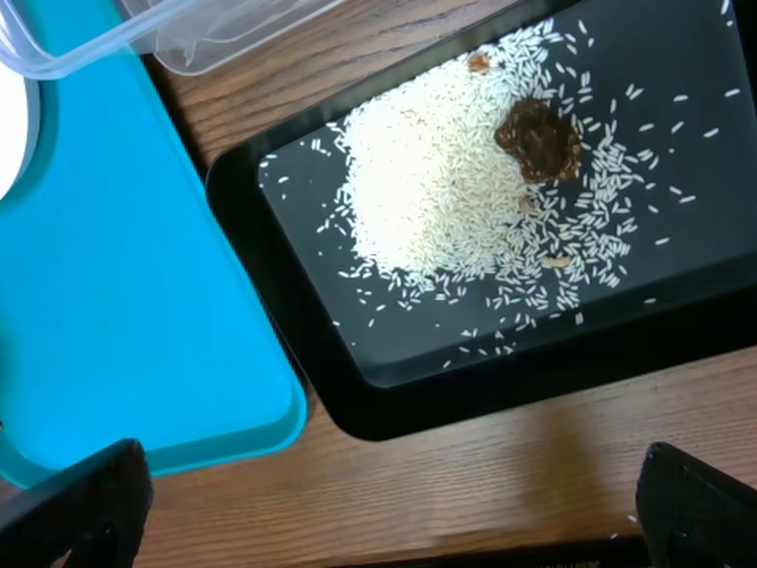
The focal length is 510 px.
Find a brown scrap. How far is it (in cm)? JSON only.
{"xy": [538, 139], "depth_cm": 23.9}
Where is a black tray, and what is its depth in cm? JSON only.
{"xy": [748, 294], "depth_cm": 27.0}
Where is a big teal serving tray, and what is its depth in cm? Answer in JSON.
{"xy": [117, 347], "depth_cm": 36.5}
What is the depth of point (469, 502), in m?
0.365
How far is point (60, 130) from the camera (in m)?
0.304
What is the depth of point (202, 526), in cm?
43.0
